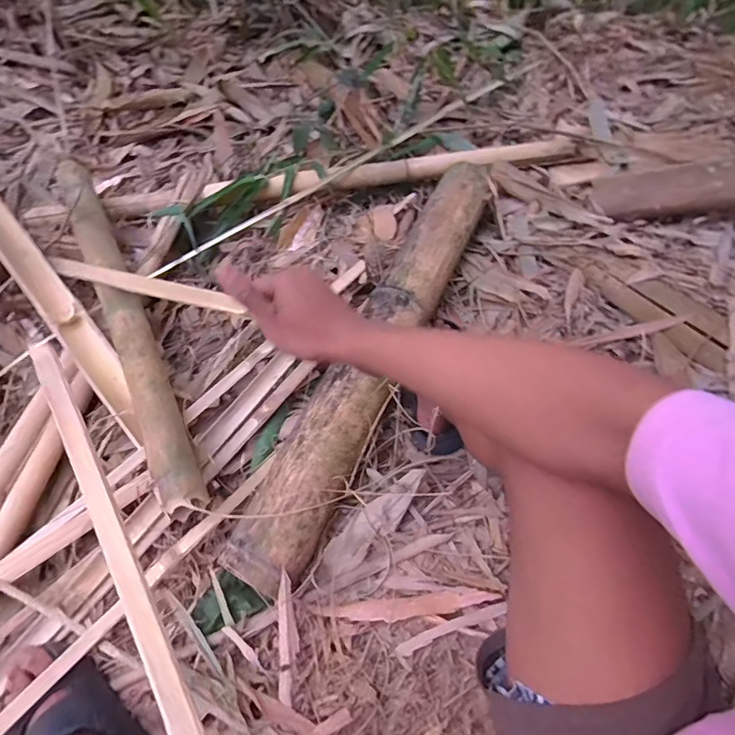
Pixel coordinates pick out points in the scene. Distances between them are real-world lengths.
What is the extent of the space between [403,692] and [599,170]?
38.10 inches

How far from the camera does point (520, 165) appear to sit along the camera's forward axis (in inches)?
39.97

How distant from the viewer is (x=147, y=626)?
33.9cm

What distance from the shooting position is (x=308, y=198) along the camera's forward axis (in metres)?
1.095

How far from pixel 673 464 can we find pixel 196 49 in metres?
1.726

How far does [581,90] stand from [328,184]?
0.700 m

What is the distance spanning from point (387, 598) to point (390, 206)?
2.662ft

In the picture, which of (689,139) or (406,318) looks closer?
(406,318)

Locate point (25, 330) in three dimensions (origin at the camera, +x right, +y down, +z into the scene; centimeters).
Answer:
(-67.6, -7.3, 94.5)

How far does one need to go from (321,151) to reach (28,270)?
701 mm

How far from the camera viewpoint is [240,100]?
1.330 meters

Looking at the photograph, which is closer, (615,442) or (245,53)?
(615,442)

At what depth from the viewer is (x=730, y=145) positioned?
3.026ft

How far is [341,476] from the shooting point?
0.696 metres

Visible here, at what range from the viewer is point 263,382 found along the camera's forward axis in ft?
2.750

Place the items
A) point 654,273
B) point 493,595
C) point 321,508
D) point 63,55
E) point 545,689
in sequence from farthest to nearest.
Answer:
1. point 63,55
2. point 654,273
3. point 321,508
4. point 493,595
5. point 545,689

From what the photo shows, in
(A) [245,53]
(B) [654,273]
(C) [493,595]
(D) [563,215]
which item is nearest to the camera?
(C) [493,595]

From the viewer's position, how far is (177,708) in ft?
1.028

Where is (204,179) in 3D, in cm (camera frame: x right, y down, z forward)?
(-38.6, -44.6, 113.3)

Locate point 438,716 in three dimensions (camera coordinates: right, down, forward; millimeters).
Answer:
(86, 421, 578)

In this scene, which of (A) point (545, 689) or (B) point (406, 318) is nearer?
(A) point (545, 689)

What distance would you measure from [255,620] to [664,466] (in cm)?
61.2

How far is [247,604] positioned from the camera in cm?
68.7
